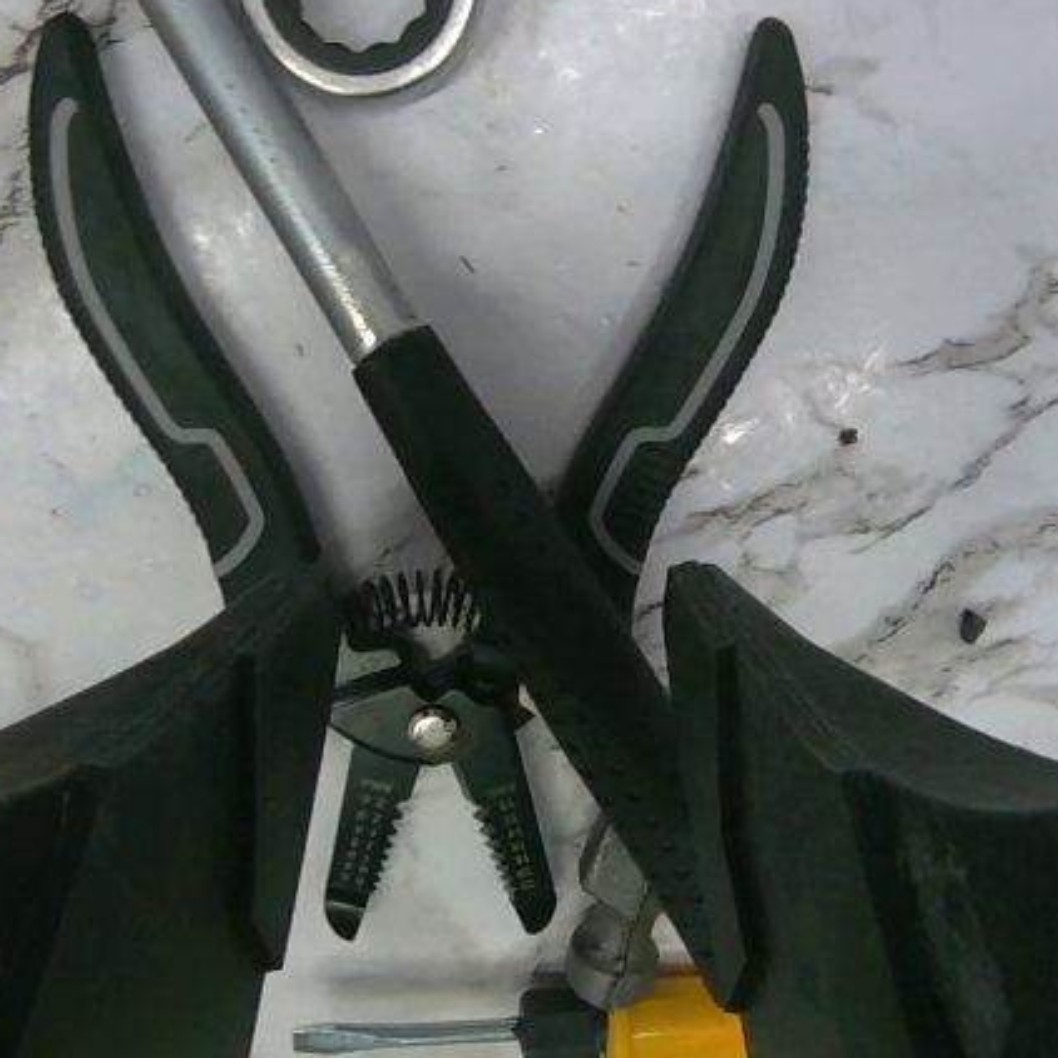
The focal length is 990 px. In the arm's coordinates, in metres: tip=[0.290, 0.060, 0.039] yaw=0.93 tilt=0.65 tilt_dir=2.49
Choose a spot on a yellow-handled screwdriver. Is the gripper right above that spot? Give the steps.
Yellow-handled screwdriver: at (660, 1019)
Where the gripper would land: (500, 588)
Offset right in the image ≈ 0.028 m
Offset up in the image ≈ -0.094 m
Image right, in the arm's axes = (cos(yaw), sin(yaw)) = (cos(0.93), sin(0.93)) = (0.598, 0.802)
Image up, in the arm's axes = (-sin(yaw), cos(yaw)) = (-0.802, 0.598)
Move = offset right × image right + offset up × image up = 0.028 × (0.598, 0.802) + (-0.094) × (-0.802, 0.598) = (0.092, -0.034) m
Target = tip + move = (0.290, 0.060) + (0.092, -0.034) = (0.382, 0.026) m
Distance to move = √(0.092² + (-0.034)²) = 0.098 m
Lined up (within 0.02 m)? 0.098 ≥ 0.02, so no
